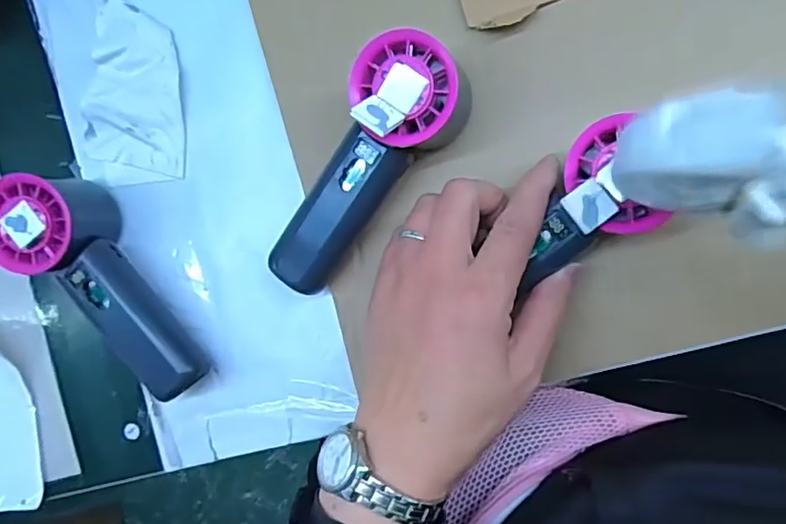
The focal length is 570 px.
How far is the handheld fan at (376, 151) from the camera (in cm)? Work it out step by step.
Edges: (454, 58), (269, 268)
Actual size ~ 15.3 cm
Apparent size = sqrt((454 - 269)**2 + (268 - 58)**2) = 280 px
Depth = focal length * actual size / apparent size = 570 * 15.3 / 280 = 31.1 cm
